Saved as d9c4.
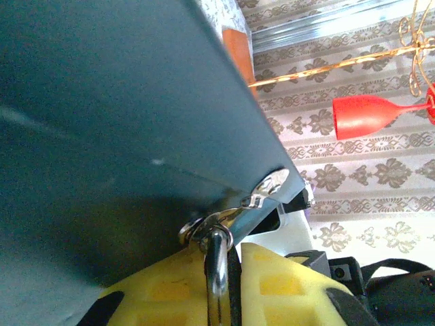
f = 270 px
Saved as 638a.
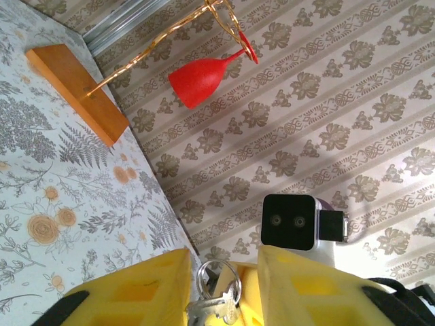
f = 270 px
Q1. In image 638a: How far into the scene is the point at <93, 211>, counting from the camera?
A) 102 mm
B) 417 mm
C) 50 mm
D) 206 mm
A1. B

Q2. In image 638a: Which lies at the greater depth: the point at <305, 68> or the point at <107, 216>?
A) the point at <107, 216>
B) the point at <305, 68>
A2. B

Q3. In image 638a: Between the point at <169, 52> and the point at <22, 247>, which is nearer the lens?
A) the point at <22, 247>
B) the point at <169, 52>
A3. A

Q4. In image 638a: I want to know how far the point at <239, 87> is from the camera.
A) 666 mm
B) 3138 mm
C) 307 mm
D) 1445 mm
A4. A

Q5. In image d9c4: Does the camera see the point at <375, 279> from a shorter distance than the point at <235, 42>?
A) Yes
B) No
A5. A

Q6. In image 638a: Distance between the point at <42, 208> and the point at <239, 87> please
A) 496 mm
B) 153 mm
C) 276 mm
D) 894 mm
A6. A

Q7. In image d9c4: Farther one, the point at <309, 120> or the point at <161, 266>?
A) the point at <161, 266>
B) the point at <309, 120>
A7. B

